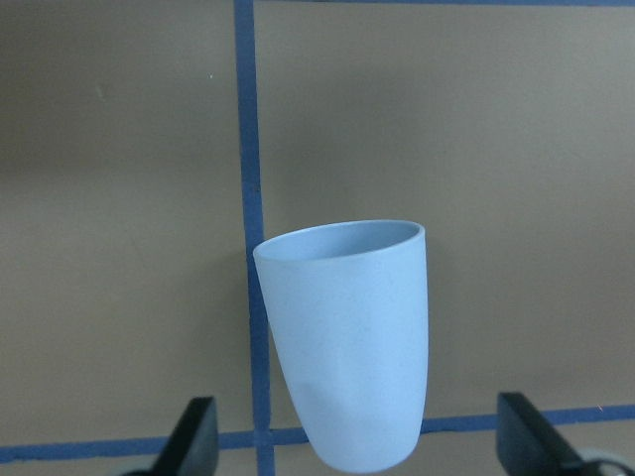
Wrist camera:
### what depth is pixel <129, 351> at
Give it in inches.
9.5 inches from the camera.

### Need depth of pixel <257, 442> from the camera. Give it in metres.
Close to 0.256 metres.

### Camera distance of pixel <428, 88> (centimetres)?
Looks like 24.7 centimetres.

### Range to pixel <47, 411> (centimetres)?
Roughly 24.0 centimetres from the viewpoint.

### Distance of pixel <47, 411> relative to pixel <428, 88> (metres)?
They're about 0.264 metres apart.

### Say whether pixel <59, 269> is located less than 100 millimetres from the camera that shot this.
No.

